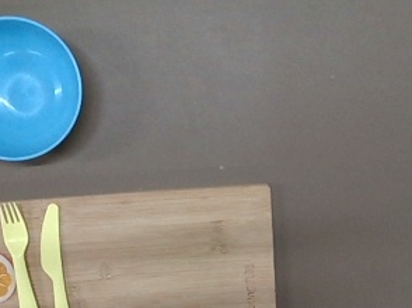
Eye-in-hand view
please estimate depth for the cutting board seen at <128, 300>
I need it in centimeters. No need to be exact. About 57 centimeters
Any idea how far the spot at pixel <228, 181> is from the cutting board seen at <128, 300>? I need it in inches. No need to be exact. About 7 inches
